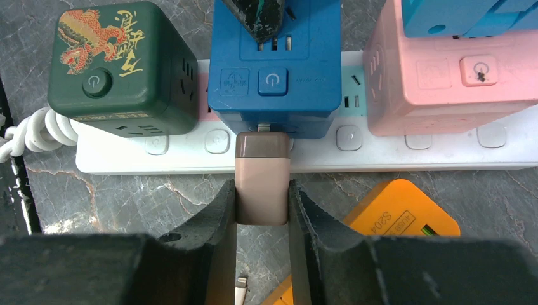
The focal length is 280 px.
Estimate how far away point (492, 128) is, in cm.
16.1
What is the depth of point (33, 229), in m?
0.21
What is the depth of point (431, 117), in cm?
12.9
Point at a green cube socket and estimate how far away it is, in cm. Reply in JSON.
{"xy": [124, 82], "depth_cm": 12.7}
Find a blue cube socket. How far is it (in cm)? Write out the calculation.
Pixel: (275, 87)
Endpoints: (210, 68), (341, 68)
Size in pixels = 341 - 210 = 131 px
Actual size ≈ 5.8 cm
Depth = focal length * actual size / size in pixels = 280 * 5.8 / 131 = 12.4 cm
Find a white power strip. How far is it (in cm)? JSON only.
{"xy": [497, 146], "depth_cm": 15.9}
